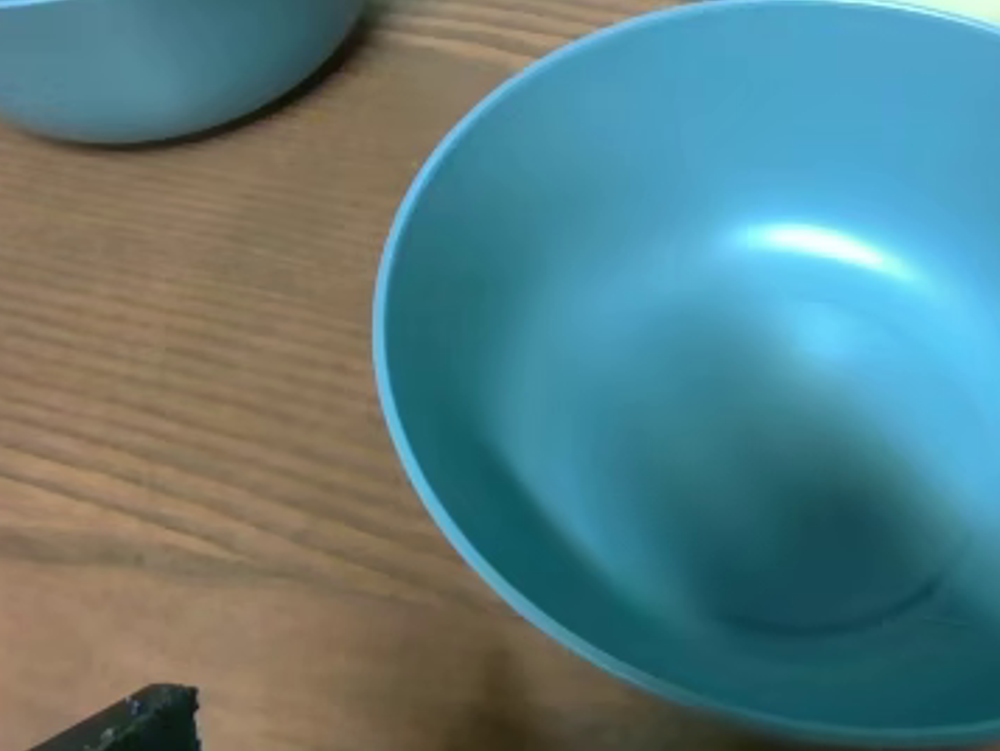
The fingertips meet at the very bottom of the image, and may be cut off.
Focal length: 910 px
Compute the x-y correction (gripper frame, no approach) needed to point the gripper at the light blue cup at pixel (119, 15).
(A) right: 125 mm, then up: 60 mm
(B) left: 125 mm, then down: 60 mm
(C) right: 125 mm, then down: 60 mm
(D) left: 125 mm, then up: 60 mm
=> D
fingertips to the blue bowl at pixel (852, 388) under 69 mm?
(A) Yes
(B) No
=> B
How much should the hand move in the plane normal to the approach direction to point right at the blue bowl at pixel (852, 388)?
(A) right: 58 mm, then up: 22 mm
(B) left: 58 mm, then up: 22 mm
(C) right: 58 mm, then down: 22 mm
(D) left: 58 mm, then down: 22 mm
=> C
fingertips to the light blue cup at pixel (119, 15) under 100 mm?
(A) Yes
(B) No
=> B
